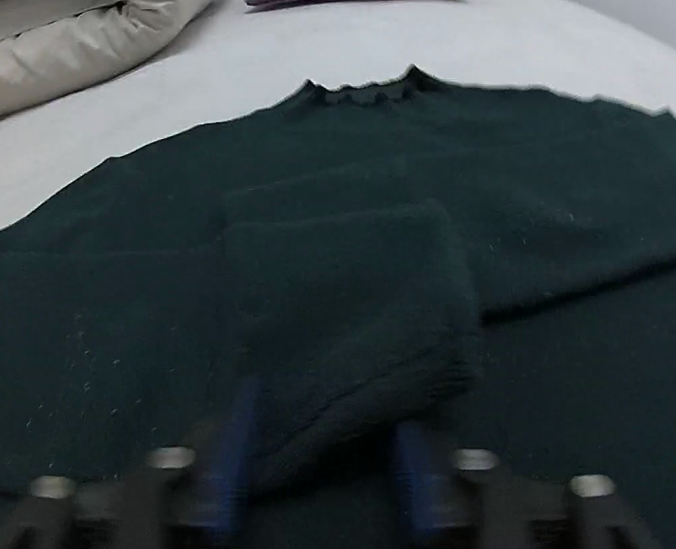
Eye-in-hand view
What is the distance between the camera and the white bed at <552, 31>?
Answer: 50.2 cm
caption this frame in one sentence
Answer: A robot gripper is over a dark green sweater laid out on a white bed with its sleeves folded in.
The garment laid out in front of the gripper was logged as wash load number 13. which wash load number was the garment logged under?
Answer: Wash load 13
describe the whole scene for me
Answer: A dark green high-necked sweater is spread out on a white surface that looks like a bed, with its sleeves folded across the front. Puffy beige bedding sits at the top left, and a bit of something purple shows at the top edge. Blurry gripper fingers with blue parts reach in from the bottom.
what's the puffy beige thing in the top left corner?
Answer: Rolled or folded bedding, maybe a duvet
